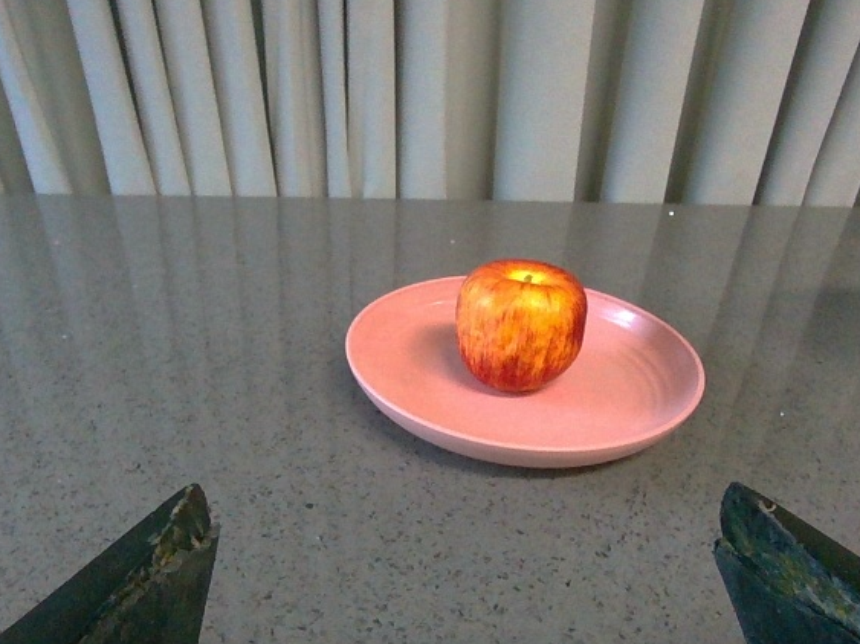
### Planning a pinch grasp on the apple at (520, 310): how wide is it? A rough figure will do.
about 7cm

